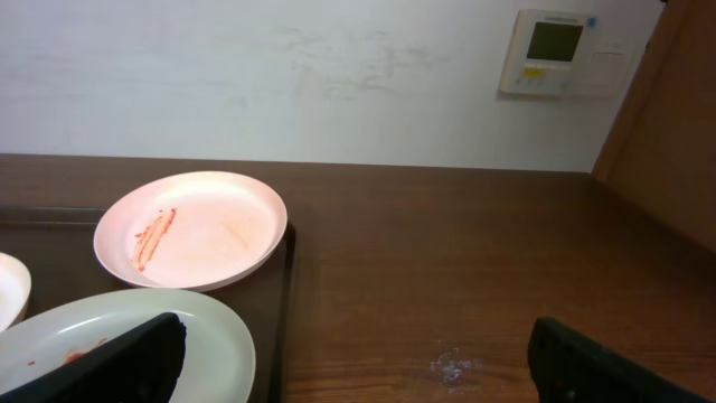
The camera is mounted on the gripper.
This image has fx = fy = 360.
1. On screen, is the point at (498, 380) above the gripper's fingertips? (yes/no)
no
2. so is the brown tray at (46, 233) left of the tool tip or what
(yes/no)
yes
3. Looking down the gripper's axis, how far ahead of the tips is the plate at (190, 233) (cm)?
27.1 cm
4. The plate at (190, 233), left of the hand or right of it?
left
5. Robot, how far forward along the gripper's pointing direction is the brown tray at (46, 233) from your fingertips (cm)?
26.8 cm
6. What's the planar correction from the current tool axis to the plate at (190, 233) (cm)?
18.1 cm left, then 12.6 cm down
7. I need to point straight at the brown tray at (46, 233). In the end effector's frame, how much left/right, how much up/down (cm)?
33.9 cm left, then 12.5 cm down
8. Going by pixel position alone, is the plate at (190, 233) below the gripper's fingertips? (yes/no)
no
